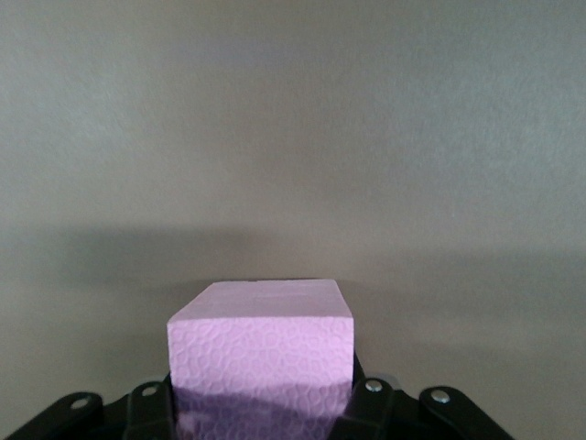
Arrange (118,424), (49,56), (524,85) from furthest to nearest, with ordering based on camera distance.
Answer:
(49,56) > (524,85) > (118,424)

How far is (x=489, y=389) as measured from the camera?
18.4 cm

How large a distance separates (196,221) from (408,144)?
0.381 ft

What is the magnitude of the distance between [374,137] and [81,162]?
157mm

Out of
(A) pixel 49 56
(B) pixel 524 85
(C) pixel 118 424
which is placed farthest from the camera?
(A) pixel 49 56

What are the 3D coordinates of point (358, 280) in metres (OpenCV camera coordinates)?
(0.033, 0.031, 0.184)

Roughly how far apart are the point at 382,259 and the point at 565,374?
0.361ft

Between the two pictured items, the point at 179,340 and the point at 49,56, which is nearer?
the point at 179,340

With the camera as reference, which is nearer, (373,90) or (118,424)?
(118,424)

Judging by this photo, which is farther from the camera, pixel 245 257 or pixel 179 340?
pixel 245 257

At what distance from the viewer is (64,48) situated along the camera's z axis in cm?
18.5

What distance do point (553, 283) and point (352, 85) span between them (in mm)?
140

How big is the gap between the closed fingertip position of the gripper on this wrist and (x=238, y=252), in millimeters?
54

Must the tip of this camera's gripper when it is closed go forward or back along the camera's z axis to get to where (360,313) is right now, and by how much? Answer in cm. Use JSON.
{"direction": "forward", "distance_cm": 2.2}

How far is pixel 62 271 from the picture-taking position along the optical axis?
0.200 m

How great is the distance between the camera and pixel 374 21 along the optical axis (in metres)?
0.170

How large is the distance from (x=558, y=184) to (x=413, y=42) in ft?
0.323

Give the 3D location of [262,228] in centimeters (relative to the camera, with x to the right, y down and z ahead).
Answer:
(-1.7, 0.4, 18.6)

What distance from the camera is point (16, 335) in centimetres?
20.8

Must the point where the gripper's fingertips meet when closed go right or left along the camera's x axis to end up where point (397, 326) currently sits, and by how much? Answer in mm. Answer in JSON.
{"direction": "right", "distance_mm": 64}

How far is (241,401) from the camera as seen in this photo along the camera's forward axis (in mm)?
108

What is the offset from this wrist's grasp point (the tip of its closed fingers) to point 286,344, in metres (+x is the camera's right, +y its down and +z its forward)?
(0.008, -0.023, -0.056)

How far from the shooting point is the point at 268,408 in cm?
10.8

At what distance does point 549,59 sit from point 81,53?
0.233m

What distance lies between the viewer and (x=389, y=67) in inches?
6.75

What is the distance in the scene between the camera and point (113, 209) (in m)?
0.193

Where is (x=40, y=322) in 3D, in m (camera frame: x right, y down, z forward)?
(-0.149, 0.059, 0.205)
